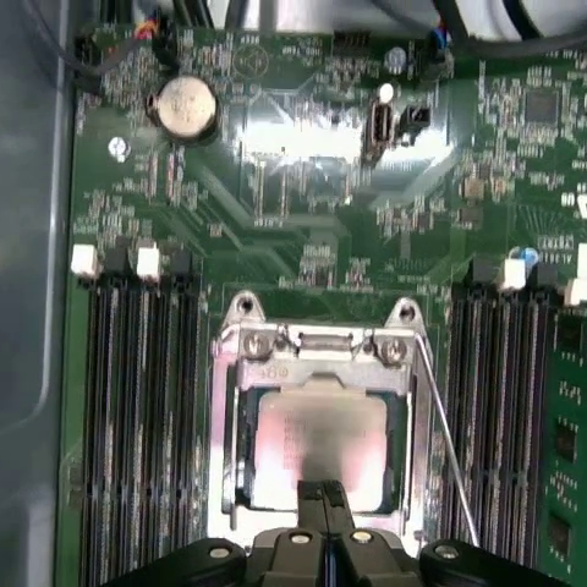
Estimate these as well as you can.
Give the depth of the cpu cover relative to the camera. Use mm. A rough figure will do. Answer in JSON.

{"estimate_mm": 161}

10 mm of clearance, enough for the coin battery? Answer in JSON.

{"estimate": false}

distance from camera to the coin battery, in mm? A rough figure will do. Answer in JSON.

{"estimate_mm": 162}

